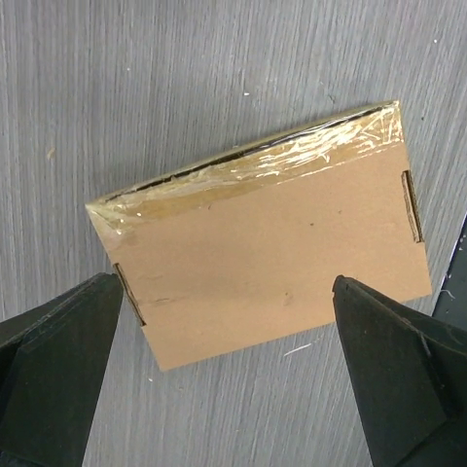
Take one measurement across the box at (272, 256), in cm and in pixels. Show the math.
Physical span ≈ 13.3 cm
Edges: (240, 147), (295, 332)
Span in pixels = √((295 - 240)² + (332 - 147)²) = 193 px
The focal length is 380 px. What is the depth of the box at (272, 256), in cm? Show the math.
Distance from the camera = focal length · physical span / span in pixels = 380 · 13.3 / 193 = 26.2 cm
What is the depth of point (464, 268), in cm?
29.0
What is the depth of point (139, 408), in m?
0.328
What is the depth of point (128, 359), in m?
0.313
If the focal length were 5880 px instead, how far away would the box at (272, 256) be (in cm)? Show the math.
Distance from the camera = focal length · physical span / span in pixels = 5880 · 13.3 / 193 = 405.2 cm
